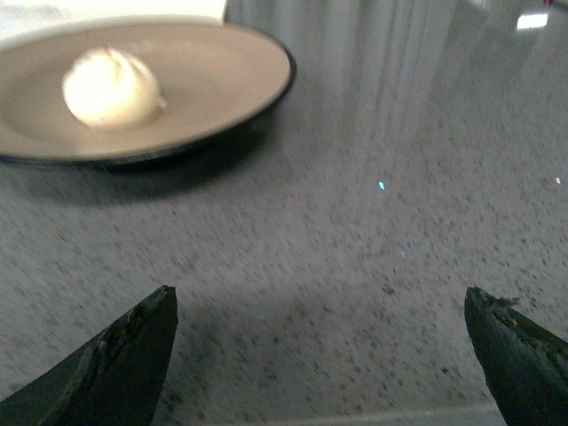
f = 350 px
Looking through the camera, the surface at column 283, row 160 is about 9.6 inches away.
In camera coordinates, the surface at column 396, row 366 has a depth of 5.5 inches.
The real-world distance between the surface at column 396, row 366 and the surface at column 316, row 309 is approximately 1.6 inches.
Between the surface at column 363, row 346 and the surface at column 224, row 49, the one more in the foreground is the surface at column 363, row 346.
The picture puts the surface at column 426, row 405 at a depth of 5.1 inches.
